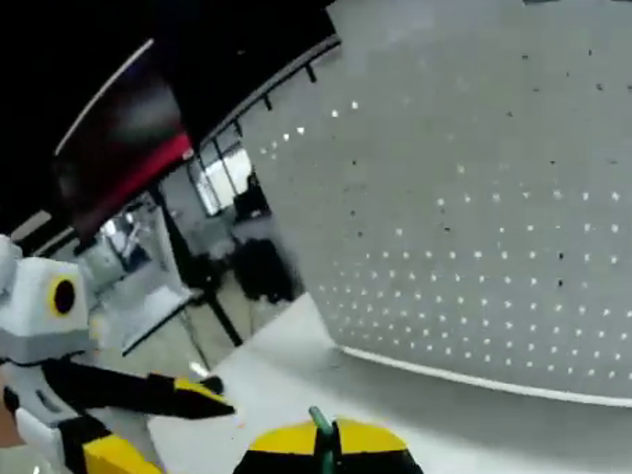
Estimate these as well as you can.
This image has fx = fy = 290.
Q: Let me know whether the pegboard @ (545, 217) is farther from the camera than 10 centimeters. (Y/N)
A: Y
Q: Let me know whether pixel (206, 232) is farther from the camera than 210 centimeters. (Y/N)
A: Y
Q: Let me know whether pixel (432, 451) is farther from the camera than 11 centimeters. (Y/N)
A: Y
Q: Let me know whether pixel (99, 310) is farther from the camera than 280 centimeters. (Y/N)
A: Y
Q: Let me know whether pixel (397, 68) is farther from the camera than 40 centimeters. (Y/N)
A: N
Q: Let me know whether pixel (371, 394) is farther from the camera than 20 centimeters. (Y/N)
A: Y
